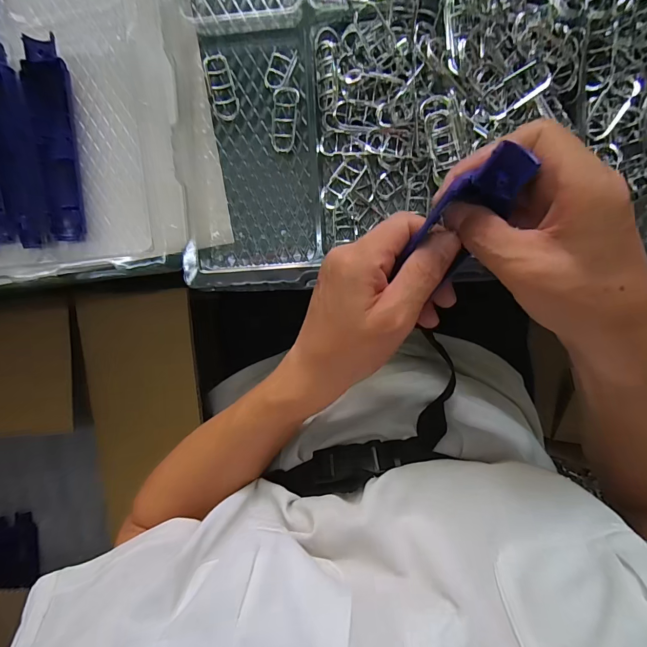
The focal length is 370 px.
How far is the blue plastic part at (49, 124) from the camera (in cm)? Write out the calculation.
Edges: (38, 40), (71, 241)
Real size ≈ 18.3 cm
Apparent size = √((71 - 38)² + (241 - 40)²) = 204 px
Distance = focal length × real size / apparent size = 370 × 18.3 / 204 = 33.2 cm
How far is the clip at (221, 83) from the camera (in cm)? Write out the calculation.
Edges: (214, 54), (229, 122)
Real size ≈ 6.0 cm
Apparent size = √((229 - 214)² + (122 - 54)²) = 70 px
Distance = focal length × real size / apparent size = 370 × 6.0 / 70 = 31.7 cm
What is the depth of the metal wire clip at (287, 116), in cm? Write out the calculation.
Edges: (287, 86), (283, 154)
Real size ≈ 5.9 cm
Apparent size = √((287 - 283)² + (154 - 86)²) = 68 px
Distance = focal length × real size / apparent size = 370 × 5.9 / 68 = 32.1 cm
